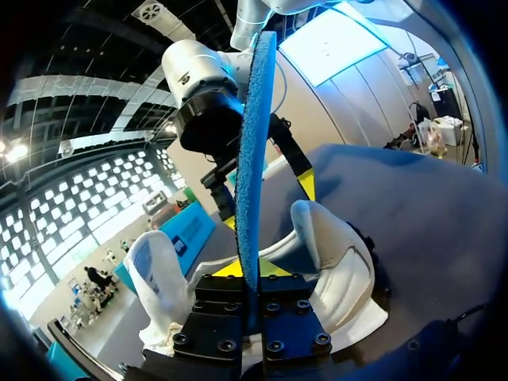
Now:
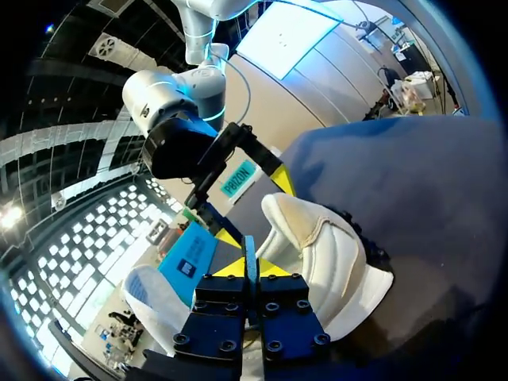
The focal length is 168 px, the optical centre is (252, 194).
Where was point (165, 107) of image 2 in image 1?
[207, 80]
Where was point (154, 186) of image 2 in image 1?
[163, 157]
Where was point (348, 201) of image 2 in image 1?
[360, 221]
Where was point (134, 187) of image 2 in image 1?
[143, 154]
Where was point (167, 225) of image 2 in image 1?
[166, 199]
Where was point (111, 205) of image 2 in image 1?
[116, 166]
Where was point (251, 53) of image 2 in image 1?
[292, 53]
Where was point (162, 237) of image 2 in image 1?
[158, 209]
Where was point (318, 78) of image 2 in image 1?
[351, 96]
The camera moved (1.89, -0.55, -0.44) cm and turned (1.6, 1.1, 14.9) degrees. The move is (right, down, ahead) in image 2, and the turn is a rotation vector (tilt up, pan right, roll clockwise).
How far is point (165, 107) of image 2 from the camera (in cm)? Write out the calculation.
In image 1: (207, 80)
Lens distortion: too large to triangulate
Estimated depth: about 19.2 cm
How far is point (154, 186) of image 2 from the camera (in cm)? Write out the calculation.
In image 1: (163, 157)
Lens distortion: too large to triangulate
Estimated depth: about 689.9 cm
